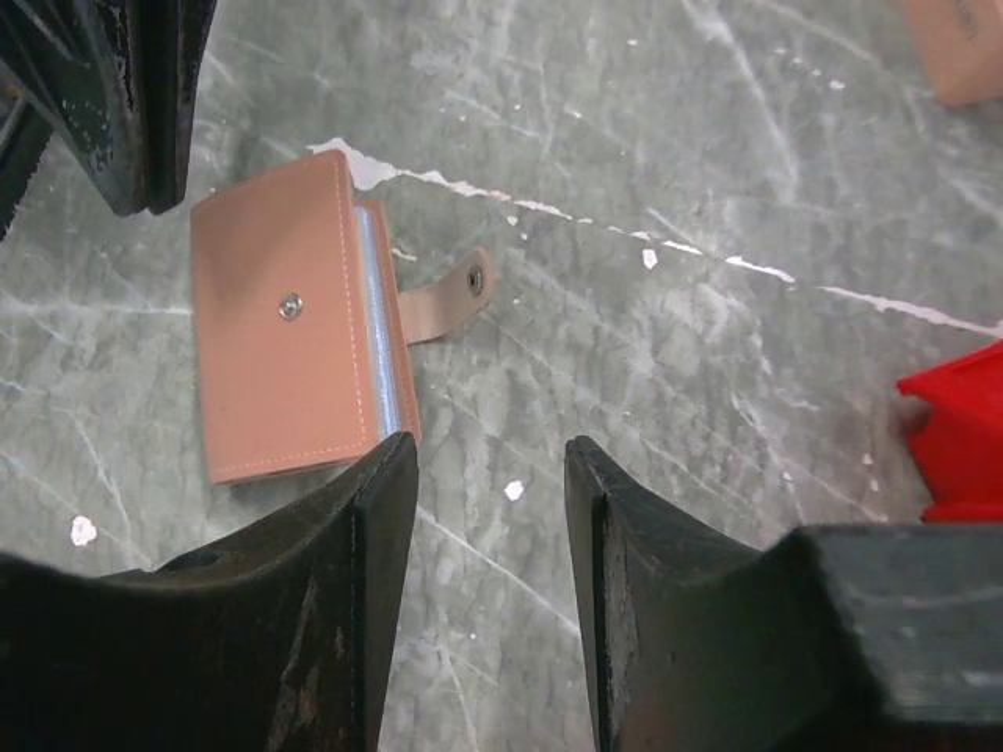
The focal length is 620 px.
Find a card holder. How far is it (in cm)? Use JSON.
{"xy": [307, 328], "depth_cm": 20.4}
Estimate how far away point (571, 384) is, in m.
0.248
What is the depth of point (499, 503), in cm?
23.7
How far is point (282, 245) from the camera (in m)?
0.211
